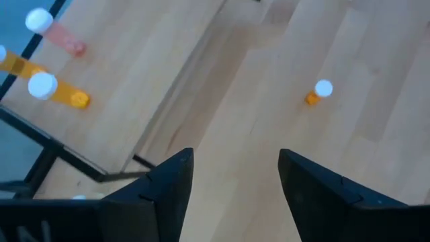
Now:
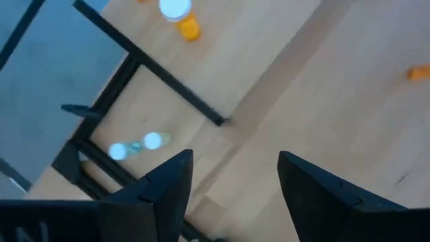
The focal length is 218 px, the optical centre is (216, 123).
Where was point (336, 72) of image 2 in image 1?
[245, 108]
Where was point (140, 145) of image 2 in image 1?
hidden
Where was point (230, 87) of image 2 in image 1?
[118, 142]
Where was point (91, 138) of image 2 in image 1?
hidden
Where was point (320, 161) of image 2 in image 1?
[249, 193]
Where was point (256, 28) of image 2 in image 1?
[135, 89]
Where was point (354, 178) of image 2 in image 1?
[284, 204]
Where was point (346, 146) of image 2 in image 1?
[269, 175]
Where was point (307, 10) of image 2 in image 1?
[174, 68]
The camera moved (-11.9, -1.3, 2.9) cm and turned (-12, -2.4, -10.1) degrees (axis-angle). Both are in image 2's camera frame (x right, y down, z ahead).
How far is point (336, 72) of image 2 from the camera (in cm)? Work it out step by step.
In image 1: (245, 108)
Lens distortion: small
Corrected for the turn = (245, 108) rotated by (12, 2.4, 10.1) degrees = (262, 67)
Parallax in x = 262 - 336 = -74 px
Pixels from centre = 262 - 216 = 46 px
Depth = (focal length * move right - pixels from centre * move ahead) / parallax = (218 * (-11.9) - 46 * 2.9) / (-74) = (-2594.2 - 133.4) / (-74) = -2727.6 / (-74) = 36.9 cm
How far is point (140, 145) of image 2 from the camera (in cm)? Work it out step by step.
In image 1: hidden, so can't triangulate
Estimated depth: about 40.4 cm
